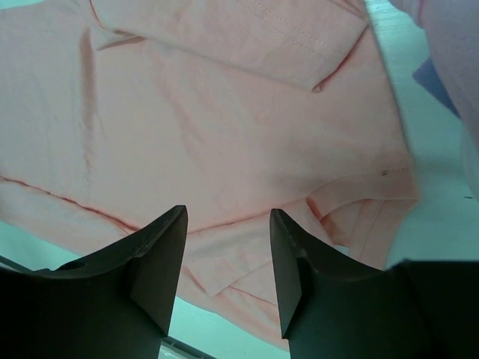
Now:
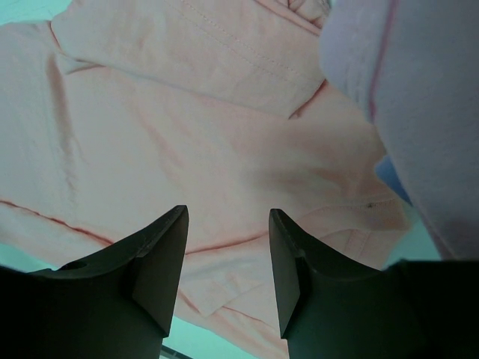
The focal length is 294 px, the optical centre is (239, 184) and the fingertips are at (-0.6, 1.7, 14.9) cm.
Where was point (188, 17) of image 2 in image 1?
out of view
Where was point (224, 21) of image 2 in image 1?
out of view
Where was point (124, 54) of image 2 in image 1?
[162, 25]
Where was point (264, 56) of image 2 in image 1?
[296, 27]
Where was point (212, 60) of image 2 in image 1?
[246, 32]
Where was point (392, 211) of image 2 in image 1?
[405, 179]
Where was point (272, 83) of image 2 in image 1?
[300, 54]
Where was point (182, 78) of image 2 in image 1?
[215, 49]
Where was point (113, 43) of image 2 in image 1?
[152, 15]
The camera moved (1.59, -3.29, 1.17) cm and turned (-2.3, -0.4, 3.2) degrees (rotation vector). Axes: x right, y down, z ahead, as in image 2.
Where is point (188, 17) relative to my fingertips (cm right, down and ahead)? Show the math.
Match in image 1: out of view, so can't triangulate
Depth by eye ≈ 17.0 cm
Right of the camera = (x - centre x) · depth / focal length = (188 - 239) · 17.0 / 294 = -2.9 cm
Down from the camera = (y - centre y) · depth / focal length = (17 - 184) · 17.0 / 294 = -9.7 cm
From the fingertips = (right, down, depth) - fingertips = (-2.9, -9.7, 17.0) - (-0.6, 1.7, 14.9) = (-2.3, -11.4, 2.1) cm
Would closing now pinch that exact spot? no
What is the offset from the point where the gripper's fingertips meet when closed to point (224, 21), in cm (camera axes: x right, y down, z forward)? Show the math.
Match in image 1: out of view, so can't triangulate
Depth by eye ≈ 16.2 cm
Right of the camera = (x - centre x) · depth / focal length = (224 - 239) · 16.2 / 294 = -0.8 cm
Down from the camera = (y - centre y) · depth / focal length = (21 - 184) · 16.2 / 294 = -9.0 cm
From the fingertips = (right, down, depth) - fingertips = (-0.8, -9.0, 16.2) - (-0.6, 1.7, 14.9) = (-0.2, -10.7, 1.3) cm
Would closing now pinch that exact spot? no
